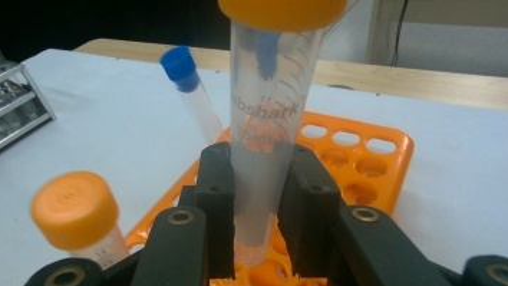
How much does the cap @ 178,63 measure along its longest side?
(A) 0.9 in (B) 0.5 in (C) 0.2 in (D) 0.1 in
A
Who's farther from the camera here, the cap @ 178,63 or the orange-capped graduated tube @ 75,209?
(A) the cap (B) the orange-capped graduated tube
A
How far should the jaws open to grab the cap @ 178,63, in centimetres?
1.5 cm
